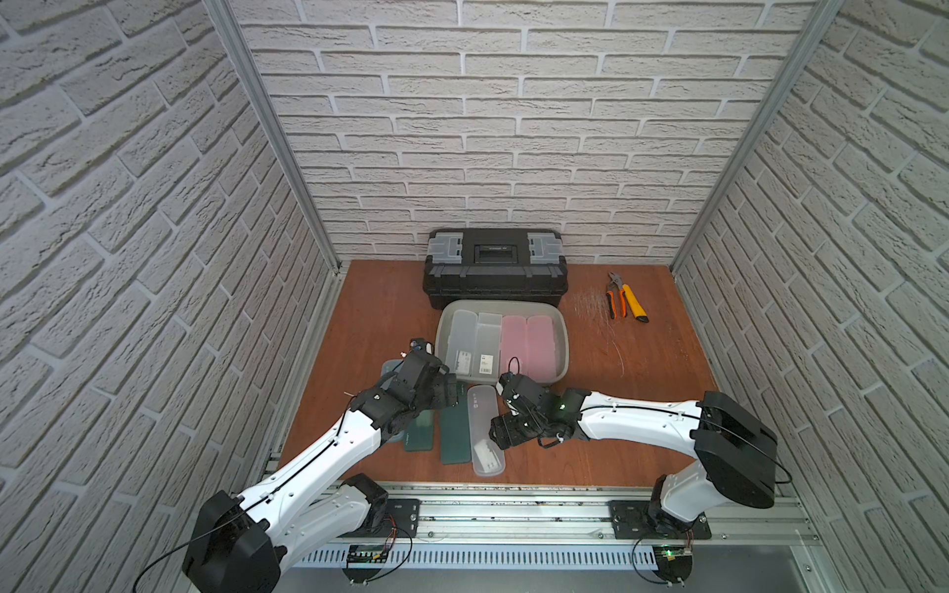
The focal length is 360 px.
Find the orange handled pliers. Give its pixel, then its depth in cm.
(617, 282), 118.2 cm
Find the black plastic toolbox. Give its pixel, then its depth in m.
(467, 264), 0.987 m
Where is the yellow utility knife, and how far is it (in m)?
(640, 315), 1.090 m
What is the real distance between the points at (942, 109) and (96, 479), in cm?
132.9
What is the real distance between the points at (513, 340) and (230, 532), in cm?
72.2
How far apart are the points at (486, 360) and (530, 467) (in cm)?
28.2
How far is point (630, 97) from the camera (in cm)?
85.1
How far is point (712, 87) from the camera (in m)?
0.833
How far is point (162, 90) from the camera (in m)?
0.594
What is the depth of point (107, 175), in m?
0.508
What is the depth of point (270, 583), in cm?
43.1
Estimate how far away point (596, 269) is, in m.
1.224
